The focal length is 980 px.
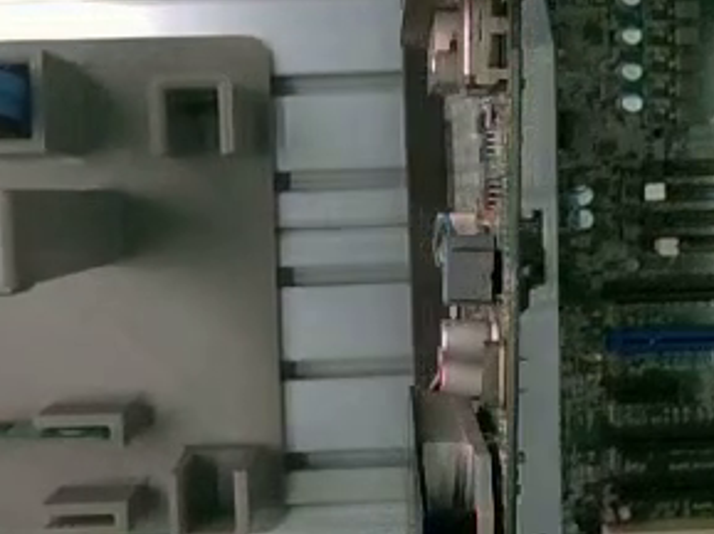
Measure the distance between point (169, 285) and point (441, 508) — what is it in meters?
0.286

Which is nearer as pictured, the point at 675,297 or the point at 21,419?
the point at 675,297

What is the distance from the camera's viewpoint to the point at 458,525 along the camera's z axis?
0.457 ft

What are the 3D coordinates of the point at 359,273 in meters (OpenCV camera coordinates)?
(0.001, 0.003, 0.414)

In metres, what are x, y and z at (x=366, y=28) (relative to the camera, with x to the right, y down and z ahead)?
(0.004, -0.099, 0.405)

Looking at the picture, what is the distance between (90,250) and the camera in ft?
1.207

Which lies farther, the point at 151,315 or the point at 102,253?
the point at 151,315

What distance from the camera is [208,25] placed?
1.337 ft

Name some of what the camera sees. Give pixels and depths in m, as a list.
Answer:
- gpu [468, 419]: 0.148 m

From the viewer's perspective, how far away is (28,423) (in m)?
0.403

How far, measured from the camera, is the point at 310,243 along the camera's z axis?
41.4cm

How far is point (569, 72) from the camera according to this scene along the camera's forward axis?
38.5 cm

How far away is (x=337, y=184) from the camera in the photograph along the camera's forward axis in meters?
0.412

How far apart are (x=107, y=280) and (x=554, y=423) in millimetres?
230

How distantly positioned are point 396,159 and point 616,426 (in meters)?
0.144

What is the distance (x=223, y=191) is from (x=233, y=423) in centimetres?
9.8

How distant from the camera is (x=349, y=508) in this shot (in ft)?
1.383
